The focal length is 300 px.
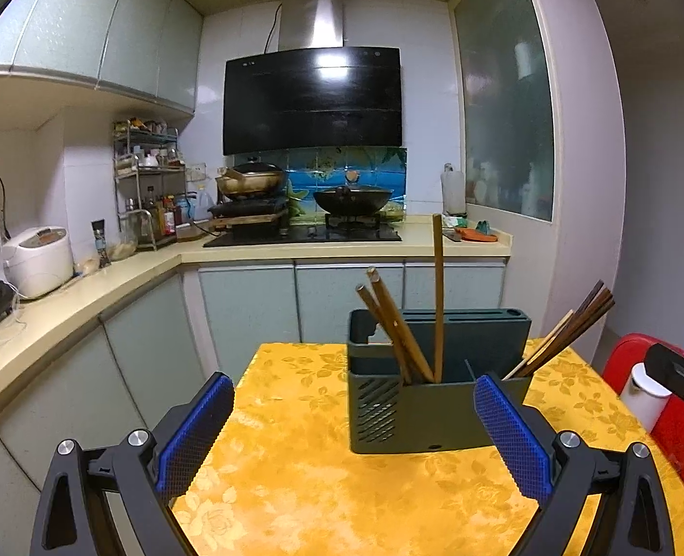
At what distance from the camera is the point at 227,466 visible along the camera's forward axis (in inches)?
11.53

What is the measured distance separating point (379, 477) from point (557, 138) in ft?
2.87

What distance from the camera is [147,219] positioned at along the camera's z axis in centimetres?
103.8

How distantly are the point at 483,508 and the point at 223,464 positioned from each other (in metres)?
0.31

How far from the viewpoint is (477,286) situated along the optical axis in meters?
0.99

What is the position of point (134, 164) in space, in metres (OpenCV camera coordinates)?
(-0.864, -0.483, 0.957)

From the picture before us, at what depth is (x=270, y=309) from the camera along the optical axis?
1.03 metres

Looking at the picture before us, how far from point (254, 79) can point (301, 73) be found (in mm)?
227

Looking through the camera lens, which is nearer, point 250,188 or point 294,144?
point 250,188

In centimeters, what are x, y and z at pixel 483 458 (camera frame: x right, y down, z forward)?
(17.3, 22.0, 28.8)

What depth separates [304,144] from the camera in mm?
1261

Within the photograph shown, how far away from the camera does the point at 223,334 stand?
107.5 centimetres

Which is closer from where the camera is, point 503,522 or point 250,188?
point 503,522

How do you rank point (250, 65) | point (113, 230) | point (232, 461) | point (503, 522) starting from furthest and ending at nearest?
1. point (250, 65)
2. point (113, 230)
3. point (232, 461)
4. point (503, 522)

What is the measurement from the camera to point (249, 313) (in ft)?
3.42

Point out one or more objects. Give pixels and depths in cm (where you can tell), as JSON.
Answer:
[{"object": "rice cooker", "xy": [39, 260]}, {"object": "dark green utensil holder", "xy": [420, 408], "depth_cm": 28.7}, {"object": "yellow floral tablecloth", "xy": [333, 505], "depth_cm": 24.7}, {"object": "red chair", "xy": [680, 440]}, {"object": "kitchen counter", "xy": [76, 296]}]

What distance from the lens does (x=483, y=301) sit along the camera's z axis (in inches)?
39.67

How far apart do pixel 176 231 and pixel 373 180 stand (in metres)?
0.98
